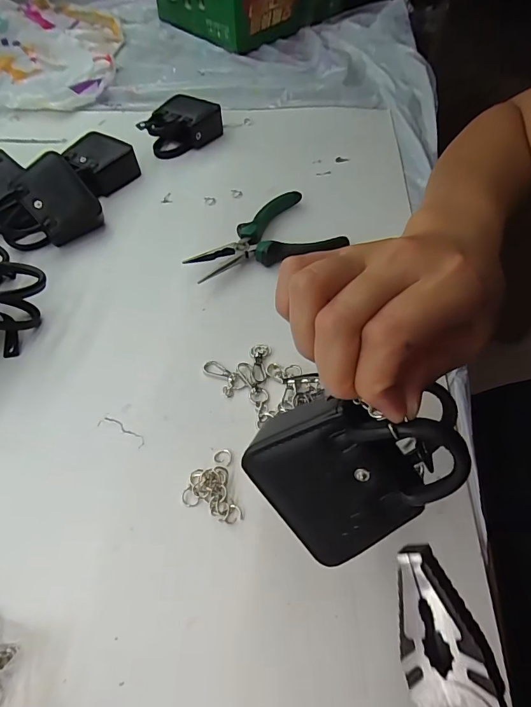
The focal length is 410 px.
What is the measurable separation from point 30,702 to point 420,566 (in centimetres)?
22.7

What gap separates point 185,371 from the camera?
335 mm

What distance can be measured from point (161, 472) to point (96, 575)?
72 millimetres

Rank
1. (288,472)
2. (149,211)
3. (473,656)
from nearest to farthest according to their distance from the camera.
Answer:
(473,656)
(288,472)
(149,211)

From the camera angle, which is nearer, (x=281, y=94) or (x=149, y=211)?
(x=149, y=211)

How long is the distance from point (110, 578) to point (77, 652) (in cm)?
3.8

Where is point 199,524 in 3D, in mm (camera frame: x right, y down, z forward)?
(-43, 113, 268)

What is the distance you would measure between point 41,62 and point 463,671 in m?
0.945

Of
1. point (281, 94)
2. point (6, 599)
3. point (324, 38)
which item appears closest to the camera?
point (6, 599)

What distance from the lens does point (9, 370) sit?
1.126ft

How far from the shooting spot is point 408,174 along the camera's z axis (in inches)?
18.83

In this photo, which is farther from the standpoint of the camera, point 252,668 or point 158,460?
point 158,460

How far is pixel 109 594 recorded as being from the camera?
247 millimetres

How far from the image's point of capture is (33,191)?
1.325 feet

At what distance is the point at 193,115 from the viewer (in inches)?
19.93

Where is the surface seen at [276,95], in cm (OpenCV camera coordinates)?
(1.7, -38.8, 61.2)

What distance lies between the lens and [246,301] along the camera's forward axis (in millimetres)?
380

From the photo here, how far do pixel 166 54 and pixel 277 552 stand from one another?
789 millimetres

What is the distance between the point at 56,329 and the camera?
374 mm

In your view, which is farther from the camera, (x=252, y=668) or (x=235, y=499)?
(x=235, y=499)

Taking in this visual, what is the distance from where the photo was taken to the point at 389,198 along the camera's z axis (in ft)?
1.720

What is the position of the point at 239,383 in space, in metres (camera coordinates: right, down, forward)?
(-0.021, 0.024, 0.327)

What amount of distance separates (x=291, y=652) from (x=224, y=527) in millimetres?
78
